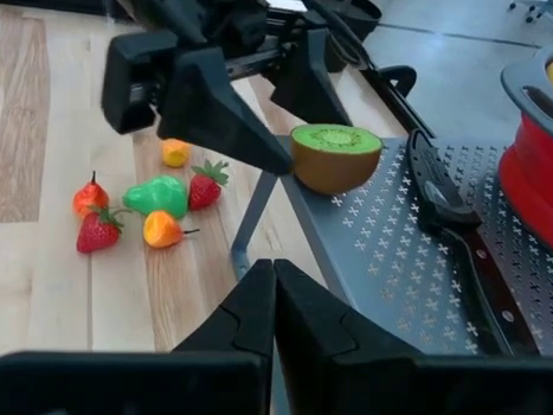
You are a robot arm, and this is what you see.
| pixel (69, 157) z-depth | 37.0 centimeters. |
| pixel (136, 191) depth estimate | 35.4 centimeters. |
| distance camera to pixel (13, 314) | 25.9 centimeters. |
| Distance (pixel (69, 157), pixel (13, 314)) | 17.2 centimeters. |
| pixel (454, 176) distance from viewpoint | 28.8 centimeters. |
